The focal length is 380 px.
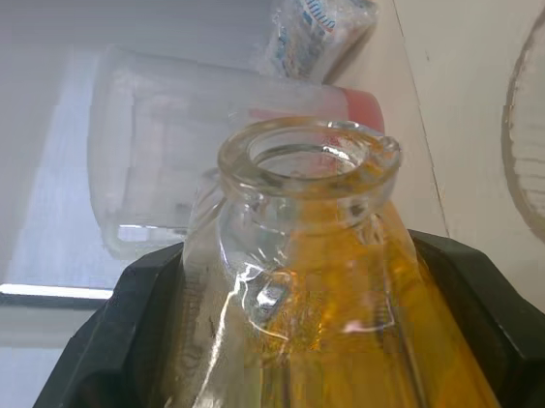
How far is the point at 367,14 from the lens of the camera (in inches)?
15.48

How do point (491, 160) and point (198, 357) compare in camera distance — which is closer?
point (198, 357)

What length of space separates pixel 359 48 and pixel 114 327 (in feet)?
1.432

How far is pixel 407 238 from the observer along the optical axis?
0.265 ft

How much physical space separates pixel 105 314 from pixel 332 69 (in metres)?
0.463

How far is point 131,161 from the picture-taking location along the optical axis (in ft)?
1.032

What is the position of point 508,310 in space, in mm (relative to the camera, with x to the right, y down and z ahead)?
(39, 18, 64)

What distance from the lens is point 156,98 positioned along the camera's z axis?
32.4 cm

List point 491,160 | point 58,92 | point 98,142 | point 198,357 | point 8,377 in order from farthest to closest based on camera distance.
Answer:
point 58,92
point 8,377
point 98,142
point 491,160
point 198,357

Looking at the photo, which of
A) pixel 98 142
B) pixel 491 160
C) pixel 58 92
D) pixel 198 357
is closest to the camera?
pixel 198 357

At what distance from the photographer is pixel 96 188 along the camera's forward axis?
31.5 centimetres

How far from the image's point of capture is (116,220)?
0.327 metres

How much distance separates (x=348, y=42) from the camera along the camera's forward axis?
0.415m

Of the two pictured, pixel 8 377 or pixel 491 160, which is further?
pixel 8 377

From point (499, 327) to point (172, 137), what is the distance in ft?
0.969

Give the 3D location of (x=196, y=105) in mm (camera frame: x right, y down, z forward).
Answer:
(-67, -85, 330)

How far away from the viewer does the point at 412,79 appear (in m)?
0.312

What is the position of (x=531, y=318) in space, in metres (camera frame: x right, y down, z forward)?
(0.043, 0.019, 0.063)

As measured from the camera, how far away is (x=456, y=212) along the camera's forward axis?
0.802ft

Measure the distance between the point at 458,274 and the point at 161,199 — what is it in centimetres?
28.6

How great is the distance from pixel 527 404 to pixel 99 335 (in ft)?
0.227

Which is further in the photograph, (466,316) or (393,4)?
(393,4)
